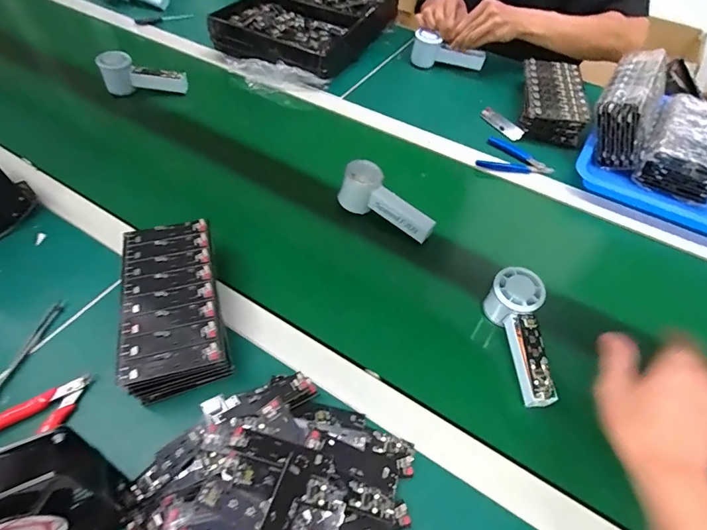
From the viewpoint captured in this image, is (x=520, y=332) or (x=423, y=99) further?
(x=423, y=99)

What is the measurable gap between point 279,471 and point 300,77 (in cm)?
71.6

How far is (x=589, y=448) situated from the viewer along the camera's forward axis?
0.499 meters

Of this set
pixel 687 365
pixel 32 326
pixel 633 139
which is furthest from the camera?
pixel 633 139

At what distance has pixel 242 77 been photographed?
86.0 centimetres

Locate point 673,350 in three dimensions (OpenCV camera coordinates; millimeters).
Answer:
(278, 74, 352)

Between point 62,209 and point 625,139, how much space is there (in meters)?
0.901

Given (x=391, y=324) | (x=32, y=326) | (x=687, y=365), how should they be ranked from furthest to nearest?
1. (x=391, y=324)
2. (x=32, y=326)
3. (x=687, y=365)

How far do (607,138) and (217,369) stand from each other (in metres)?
0.677

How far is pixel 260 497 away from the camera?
0.326 m

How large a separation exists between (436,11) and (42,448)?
0.917 metres

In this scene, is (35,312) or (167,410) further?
(35,312)

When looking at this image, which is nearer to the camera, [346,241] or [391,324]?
[346,241]

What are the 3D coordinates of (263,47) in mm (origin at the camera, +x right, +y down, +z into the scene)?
(-193, -466, 870)

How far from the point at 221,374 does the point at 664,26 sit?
2.351 metres

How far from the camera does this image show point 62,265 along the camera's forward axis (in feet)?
1.813

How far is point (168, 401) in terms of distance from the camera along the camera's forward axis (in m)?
0.444

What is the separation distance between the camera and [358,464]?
378mm

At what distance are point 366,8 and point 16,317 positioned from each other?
0.935 meters

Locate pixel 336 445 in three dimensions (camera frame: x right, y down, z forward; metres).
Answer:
(-0.015, 0.169, 0.380)

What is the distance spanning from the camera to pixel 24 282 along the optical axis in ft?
1.744

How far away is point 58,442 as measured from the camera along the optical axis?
11.83 inches

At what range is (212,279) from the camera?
456mm
